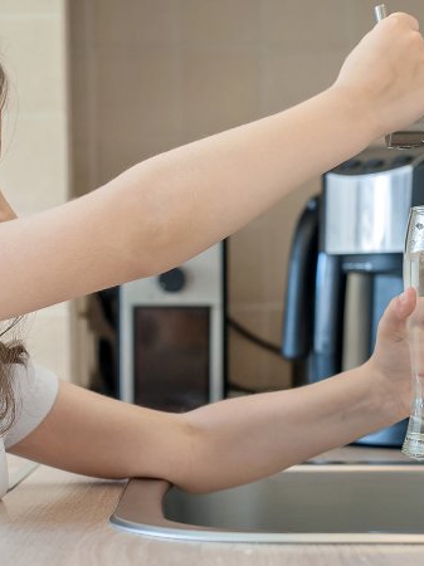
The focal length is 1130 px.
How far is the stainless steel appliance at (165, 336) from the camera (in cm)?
153.0
